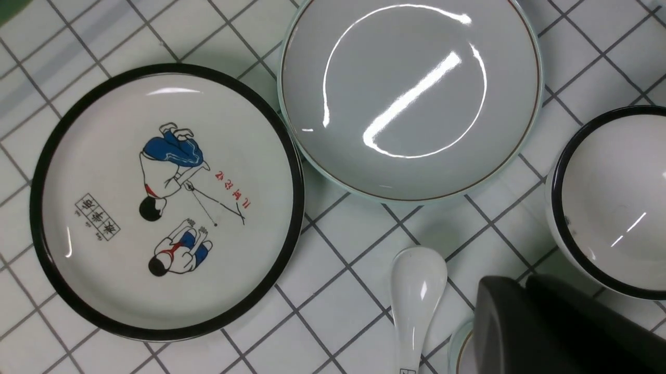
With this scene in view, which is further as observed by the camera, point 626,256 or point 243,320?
point 243,320

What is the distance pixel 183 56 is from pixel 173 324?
7.63 inches

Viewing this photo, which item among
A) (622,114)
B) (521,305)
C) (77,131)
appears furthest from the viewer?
(77,131)

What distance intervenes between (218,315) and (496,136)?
0.732 feet

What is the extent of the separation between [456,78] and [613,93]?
112 millimetres

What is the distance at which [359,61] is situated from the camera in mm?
338

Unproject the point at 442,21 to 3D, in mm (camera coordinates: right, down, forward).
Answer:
(77, -123, 339)

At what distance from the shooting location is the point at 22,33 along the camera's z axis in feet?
1.18

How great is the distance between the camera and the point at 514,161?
331 millimetres

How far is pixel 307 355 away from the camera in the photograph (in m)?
0.32

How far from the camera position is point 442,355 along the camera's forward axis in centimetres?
31.7

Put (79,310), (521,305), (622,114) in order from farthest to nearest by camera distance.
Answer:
(79,310) → (622,114) → (521,305)

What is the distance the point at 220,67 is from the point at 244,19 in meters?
0.04

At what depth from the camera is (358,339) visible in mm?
321

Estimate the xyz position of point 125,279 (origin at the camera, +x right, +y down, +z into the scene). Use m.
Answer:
(-0.145, 0.060, 0.327)

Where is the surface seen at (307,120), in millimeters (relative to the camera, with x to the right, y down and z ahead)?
(-19, -50, 325)

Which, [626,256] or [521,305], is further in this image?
[626,256]

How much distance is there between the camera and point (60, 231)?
0.33 m

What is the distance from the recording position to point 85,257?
32.8cm

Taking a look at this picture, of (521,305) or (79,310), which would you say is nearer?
(521,305)

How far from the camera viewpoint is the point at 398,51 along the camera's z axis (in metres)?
0.34

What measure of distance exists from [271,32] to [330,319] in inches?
8.39

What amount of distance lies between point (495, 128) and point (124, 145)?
26.2 cm
